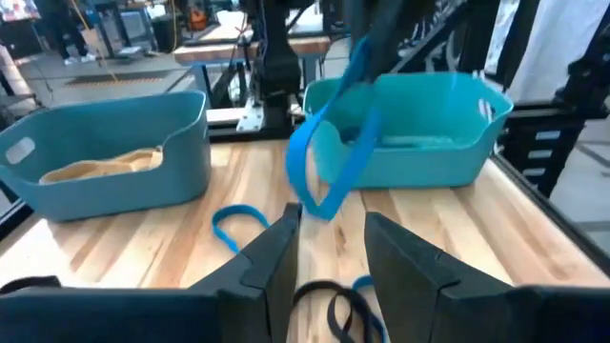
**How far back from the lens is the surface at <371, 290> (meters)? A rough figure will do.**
Roughly 0.32 meters.

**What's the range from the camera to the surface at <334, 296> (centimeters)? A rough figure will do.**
The surface at <334, 296> sits about 29 centimeters away.

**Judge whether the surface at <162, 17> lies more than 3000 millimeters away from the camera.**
yes

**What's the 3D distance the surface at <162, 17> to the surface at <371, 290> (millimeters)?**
Looks like 5845 millimeters.

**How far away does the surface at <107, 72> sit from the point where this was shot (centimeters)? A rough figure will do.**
The depth is 450 centimeters.

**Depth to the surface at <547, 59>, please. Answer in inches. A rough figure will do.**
Close to 95 inches.

